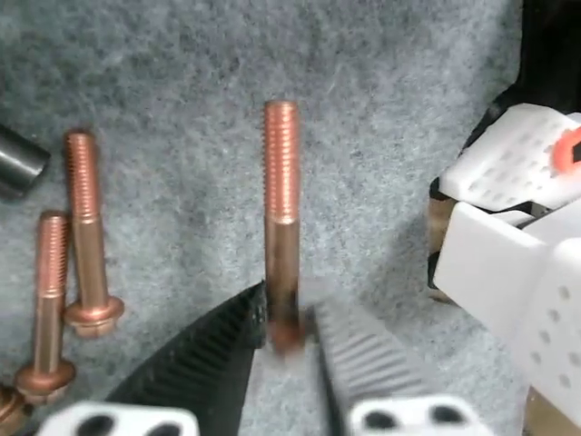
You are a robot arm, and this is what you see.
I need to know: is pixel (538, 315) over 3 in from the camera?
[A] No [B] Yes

[B] Yes

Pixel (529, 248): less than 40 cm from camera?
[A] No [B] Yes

[B] Yes

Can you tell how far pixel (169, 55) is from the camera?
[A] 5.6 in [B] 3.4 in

[A] 5.6 in

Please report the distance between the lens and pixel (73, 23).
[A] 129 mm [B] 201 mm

[A] 129 mm

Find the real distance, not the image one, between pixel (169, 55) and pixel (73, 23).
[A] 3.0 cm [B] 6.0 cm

[A] 3.0 cm

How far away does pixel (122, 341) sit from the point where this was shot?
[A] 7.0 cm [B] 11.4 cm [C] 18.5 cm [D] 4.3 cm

[C] 18.5 cm

